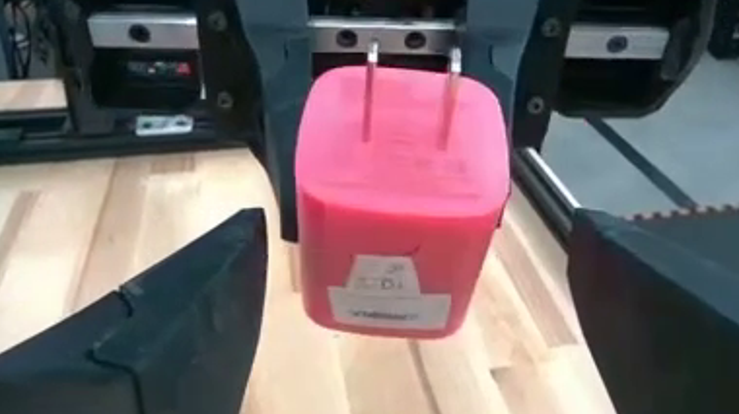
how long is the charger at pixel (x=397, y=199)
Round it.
around 2 inches
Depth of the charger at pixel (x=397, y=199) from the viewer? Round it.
Roughly 4 inches.
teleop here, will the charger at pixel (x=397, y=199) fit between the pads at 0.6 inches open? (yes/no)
no
